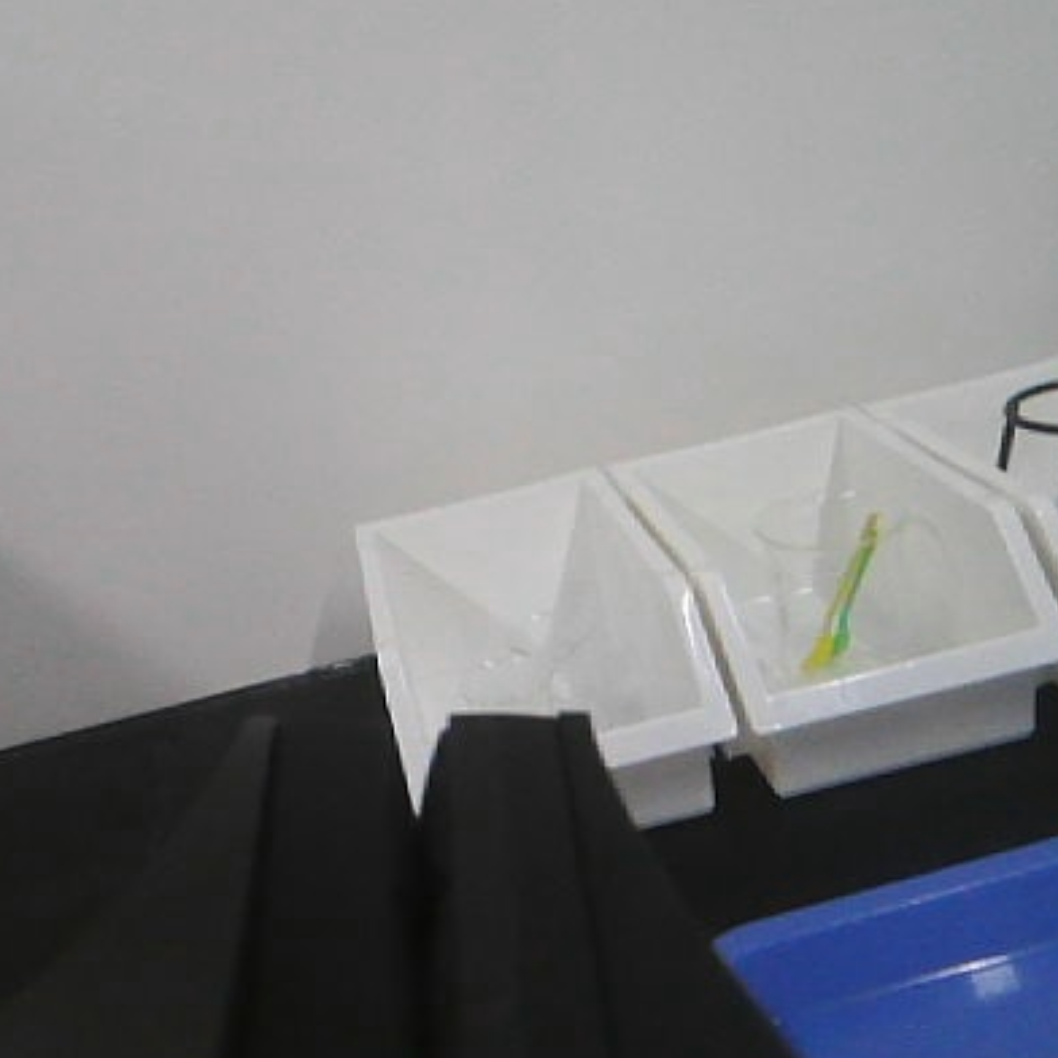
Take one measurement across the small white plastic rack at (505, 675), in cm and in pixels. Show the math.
True span ~ 15.1 cm
Endpoints: (391, 704), (702, 627)
Span in pixels = sqrt((702 - 391)**2 + (704 - 627)**2) = 320 px
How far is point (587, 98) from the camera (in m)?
0.790
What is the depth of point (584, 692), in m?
0.704
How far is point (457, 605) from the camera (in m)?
0.810
